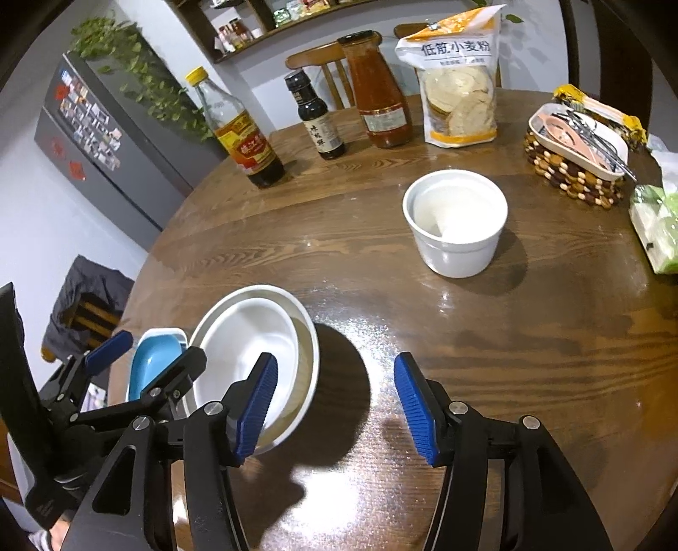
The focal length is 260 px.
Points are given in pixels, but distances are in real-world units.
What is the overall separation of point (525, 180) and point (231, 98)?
0.42 meters

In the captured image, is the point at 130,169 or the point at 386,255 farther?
the point at 130,169

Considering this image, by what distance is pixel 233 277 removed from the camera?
331 millimetres

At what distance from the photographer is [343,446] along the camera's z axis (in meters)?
0.18

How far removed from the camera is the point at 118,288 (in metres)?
0.80

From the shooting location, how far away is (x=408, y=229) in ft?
0.86

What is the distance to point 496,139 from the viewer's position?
28.6 centimetres

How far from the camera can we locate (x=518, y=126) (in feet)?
0.94

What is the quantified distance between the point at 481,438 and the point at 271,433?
133 mm

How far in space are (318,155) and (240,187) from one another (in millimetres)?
173

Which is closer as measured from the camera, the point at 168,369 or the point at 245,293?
the point at 168,369

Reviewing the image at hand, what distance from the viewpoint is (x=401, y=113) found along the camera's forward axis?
297mm

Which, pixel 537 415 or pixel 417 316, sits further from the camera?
pixel 417 316

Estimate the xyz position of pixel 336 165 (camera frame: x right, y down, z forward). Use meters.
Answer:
(-0.001, -0.193, 0.375)

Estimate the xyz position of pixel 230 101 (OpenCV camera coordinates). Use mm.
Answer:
(-158, -279, 290)

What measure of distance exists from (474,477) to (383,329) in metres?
0.17

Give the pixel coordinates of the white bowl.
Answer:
[249, 360]

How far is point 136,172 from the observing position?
92.6 centimetres
